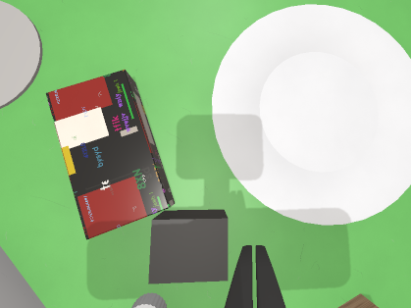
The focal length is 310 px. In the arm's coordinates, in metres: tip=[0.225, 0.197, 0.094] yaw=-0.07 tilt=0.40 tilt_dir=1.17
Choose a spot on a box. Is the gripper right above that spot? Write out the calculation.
Box: at (109, 152)
Going straight down, the gripper lands at: (226, 204)
Offset right in the image ≈ -0.083 m
Offset up in the image ≈ 0.039 m
Image right, in the arm's axes = (cos(yaw), sin(yaw)) = (cos(-0.07), sin(-0.07)) = (0.998, -0.070)
Image up, in the arm's axes = (-sin(yaw), cos(yaw)) = (0.070, 0.998)
Move = offset right × image right + offset up × image up = -0.083 × (0.998, -0.070) + 0.039 × (0.070, 0.998) = (-0.080, 0.045) m
Target = tip + move = (0.225, 0.197) + (-0.080, 0.045) = (0.145, 0.242) m
Distance to move = √((-0.080)² + 0.045²) = 0.092 m
Lined up (within 0.02 m)? 0.092 ≥ 0.02, so no
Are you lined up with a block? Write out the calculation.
Block: at (189, 246)
Going straight down, the gripper lands at: (226, 204)
Offset right in the image ≈ -0.027 m
Offset up in the image ≈ -0.020 m
Image right, in the arm's axes = (cos(yaw), sin(yaw)) = (cos(-0.07), sin(-0.07)) = (0.998, -0.070)
Image up, in the arm's axes = (-sin(yaw), cos(yaw)) = (0.070, 0.998)
Move = offset right × image right + offset up × image up = -0.027 × (0.998, -0.070) + (-0.020) × (0.070, 0.998) = (-0.028, -0.018) m
Target = tip + move = (0.225, 0.197) + (-0.028, -0.018) = (0.197, 0.179) m
Distance to move = √((-0.028)² + (-0.018)²) = 0.033 m
Lined up (within 0.02 m)? 0.033 ≥ 0.02, so no
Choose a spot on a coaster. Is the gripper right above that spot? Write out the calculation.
Coaster: at (0, 55)
Going straight down, the gripper lands at: (226, 204)
Offset right in the image ≈ -0.182 m
Offset up in the image ≈ 0.122 m
Image right, in the arm's axes = (cos(yaw), sin(yaw)) = (cos(-0.07), sin(-0.07)) = (0.998, -0.070)
Image up, in the arm's axes = (-sin(yaw), cos(yaw)) = (0.070, 0.998)
Move = offset right × image right + offset up × image up = -0.182 × (0.998, -0.070) + 0.122 × (0.070, 0.998) = (-0.173, 0.134) m
Target = tip + move = (0.225, 0.197) + (-0.173, 0.134) = (0.052, 0.331) m
Distance to move = √((-0.173)² + 0.134²) = 0.219 m
Lined up (within 0.02 m)? 0.219 ≥ 0.02, so no
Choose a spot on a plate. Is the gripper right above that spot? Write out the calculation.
Plate: at (321, 115)
Going straight down, the gripper lands at: (226, 204)
Offset right in the image ≈ 0.082 m
Offset up in the image ≈ 0.073 m
Image right, in the arm's axes = (cos(yaw), sin(yaw)) = (cos(-0.07), sin(-0.07)) = (0.998, -0.070)
Image up, in the arm's axes = (-sin(yaw), cos(yaw)) = (0.070, 0.998)
Move = offset right × image right + offset up × image up = 0.082 × (0.998, -0.070) + 0.073 × (0.070, 0.998) = (0.087, 0.067) m
Target = tip + move = (0.225, 0.197) + (0.087, 0.067) = (0.312, 0.264) m
Distance to move = √(0.087² + 0.067²) = 0.110 m
Lined up (within 0.02 m)? 0.110 ≥ 0.02, so no
